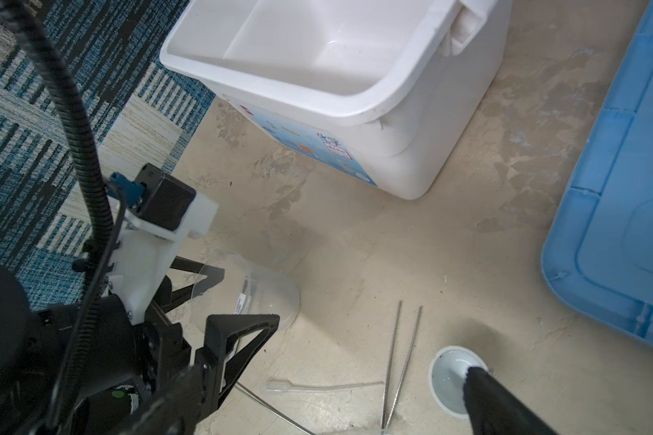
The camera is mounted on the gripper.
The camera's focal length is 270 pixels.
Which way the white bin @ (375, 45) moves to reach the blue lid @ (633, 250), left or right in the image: right.
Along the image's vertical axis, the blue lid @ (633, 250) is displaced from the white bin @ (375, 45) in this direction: down.
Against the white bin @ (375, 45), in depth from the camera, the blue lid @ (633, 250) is closer.
